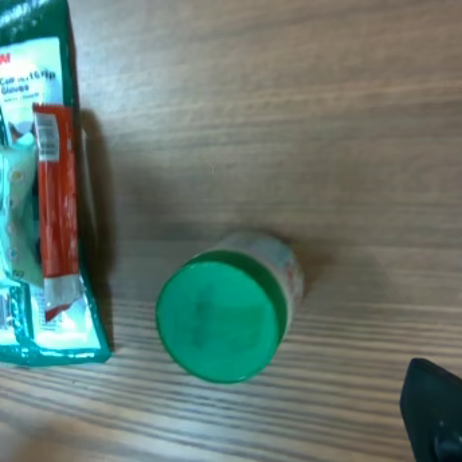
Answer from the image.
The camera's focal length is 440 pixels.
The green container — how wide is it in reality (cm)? 6.3
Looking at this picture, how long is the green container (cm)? 9.3
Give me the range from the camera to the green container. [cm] 21.1
